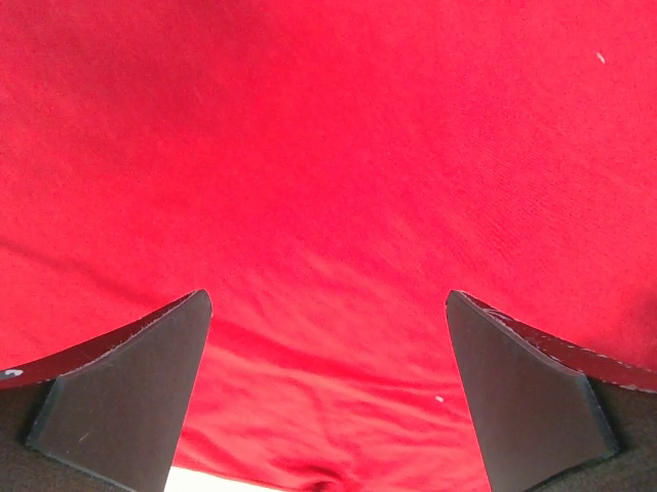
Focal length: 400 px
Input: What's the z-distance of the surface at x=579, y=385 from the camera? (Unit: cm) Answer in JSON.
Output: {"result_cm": 7.0}
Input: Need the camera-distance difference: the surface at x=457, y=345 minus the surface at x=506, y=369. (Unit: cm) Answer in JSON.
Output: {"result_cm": 3.8}
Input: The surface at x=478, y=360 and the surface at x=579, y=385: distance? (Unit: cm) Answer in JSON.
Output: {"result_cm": 4.9}
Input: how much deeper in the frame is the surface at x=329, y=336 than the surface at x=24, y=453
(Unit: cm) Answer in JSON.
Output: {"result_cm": 19.8}
